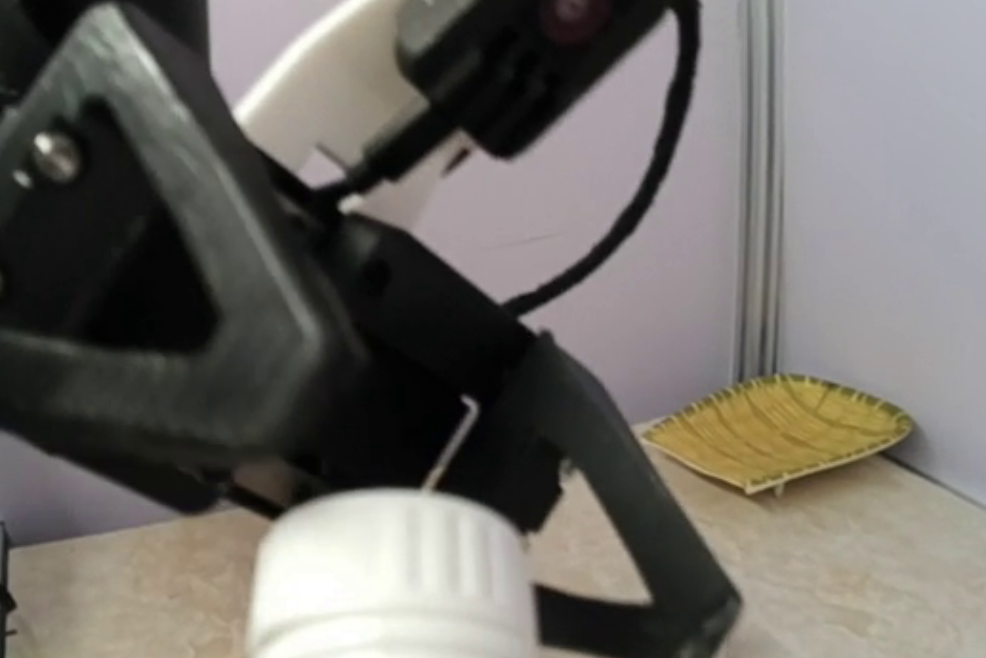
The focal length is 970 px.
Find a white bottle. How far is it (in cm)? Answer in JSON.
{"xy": [393, 603], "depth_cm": 8.6}
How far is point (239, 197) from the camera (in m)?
0.11
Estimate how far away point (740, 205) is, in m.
0.94
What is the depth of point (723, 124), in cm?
91.4
